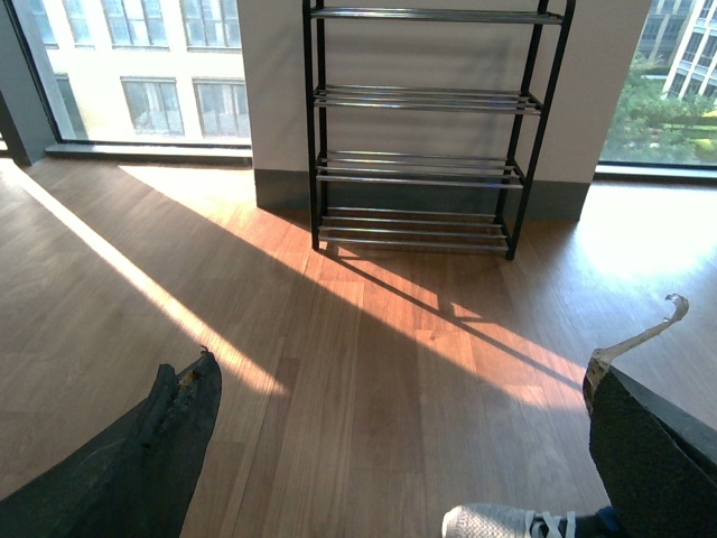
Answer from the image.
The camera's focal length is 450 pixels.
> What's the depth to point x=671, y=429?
0.075 m
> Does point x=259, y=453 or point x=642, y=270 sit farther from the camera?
point x=642, y=270
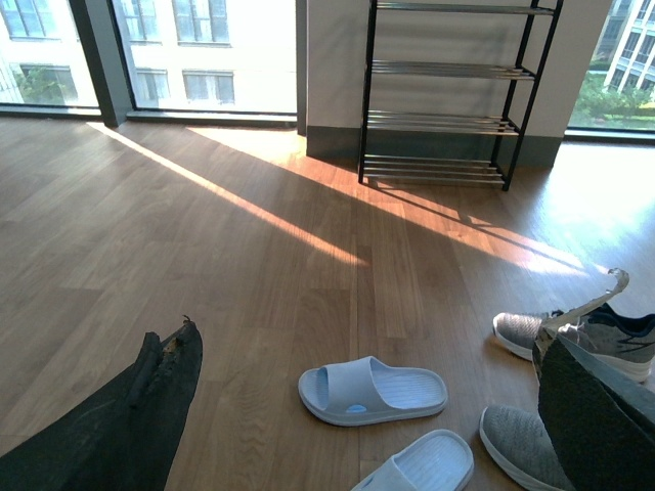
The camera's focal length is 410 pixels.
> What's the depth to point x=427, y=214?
1.159 m
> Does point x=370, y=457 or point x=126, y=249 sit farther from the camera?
point x=126, y=249
